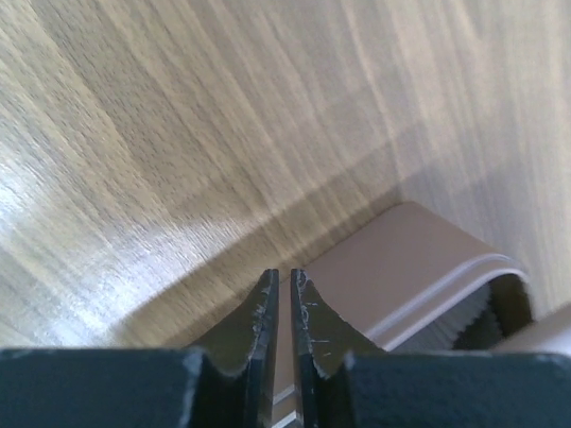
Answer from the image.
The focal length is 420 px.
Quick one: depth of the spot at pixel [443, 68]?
around 17.6 centimetres
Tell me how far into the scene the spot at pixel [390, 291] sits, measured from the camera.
around 15.8 centimetres
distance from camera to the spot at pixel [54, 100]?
around 12.9 centimetres
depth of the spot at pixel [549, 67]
around 19.8 centimetres
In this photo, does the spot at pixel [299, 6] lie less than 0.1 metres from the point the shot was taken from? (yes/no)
no
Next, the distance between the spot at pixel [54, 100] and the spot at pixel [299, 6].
around 8.6 centimetres
